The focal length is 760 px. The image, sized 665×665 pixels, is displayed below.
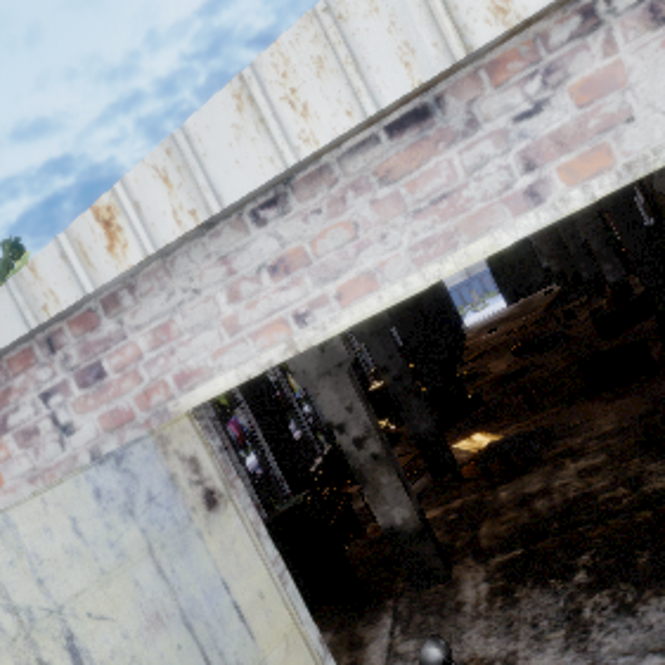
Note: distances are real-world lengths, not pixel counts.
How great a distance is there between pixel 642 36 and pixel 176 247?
2.90m

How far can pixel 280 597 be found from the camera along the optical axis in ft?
17.2

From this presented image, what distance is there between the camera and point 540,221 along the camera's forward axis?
488cm

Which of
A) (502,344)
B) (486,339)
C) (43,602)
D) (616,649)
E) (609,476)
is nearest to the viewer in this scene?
(43,602)

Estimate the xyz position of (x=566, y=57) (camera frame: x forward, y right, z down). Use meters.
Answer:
(4.81, 1.23, -1.47)

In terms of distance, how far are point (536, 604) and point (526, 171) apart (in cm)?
590

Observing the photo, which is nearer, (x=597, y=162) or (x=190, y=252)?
(x=597, y=162)

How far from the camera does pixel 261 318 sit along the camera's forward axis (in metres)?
5.20

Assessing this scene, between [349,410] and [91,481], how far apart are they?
6.60m

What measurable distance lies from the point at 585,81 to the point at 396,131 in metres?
1.03

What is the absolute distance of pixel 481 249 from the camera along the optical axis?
4.94 meters

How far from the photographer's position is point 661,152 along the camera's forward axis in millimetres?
4765

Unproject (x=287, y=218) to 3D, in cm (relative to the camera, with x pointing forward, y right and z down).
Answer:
(512, -33, -71)

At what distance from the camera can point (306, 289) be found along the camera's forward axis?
5138 mm

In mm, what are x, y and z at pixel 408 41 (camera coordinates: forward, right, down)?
(4683, 362, -1581)

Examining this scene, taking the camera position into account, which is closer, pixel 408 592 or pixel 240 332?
pixel 240 332

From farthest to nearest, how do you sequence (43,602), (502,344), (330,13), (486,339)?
(486,339) → (502,344) → (330,13) → (43,602)

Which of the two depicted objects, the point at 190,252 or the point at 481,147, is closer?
the point at 481,147

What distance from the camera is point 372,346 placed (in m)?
16.7

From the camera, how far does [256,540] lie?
208 inches

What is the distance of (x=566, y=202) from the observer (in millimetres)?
4853

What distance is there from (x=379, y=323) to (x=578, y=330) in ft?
44.5

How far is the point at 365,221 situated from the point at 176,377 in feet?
5.45
